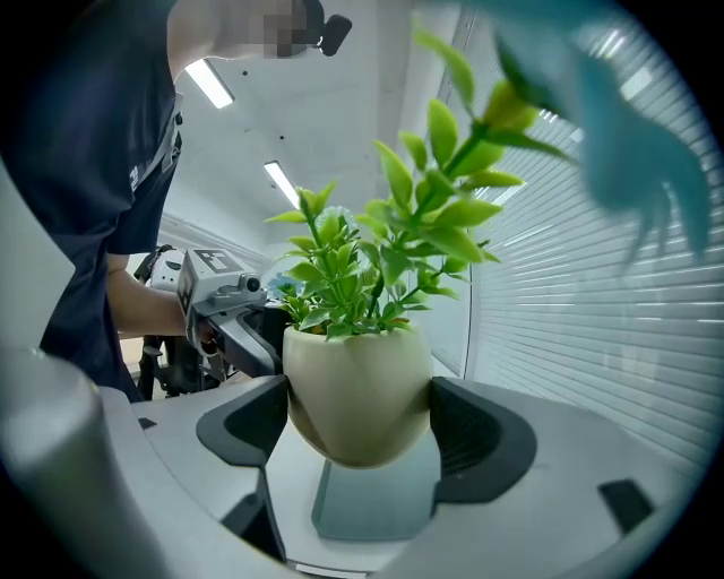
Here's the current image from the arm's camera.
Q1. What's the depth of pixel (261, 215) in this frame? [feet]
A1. Approximately 11.9 ft.

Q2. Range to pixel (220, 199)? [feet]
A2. Approximately 7.6 ft.

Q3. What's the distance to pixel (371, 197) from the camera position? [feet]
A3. Approximately 11.8 ft.

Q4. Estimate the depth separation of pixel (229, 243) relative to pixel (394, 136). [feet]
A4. Approximately 2.3 ft.

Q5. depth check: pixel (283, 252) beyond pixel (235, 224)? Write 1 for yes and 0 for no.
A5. 1

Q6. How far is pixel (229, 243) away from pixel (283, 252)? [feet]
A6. Approximately 4.5 ft.

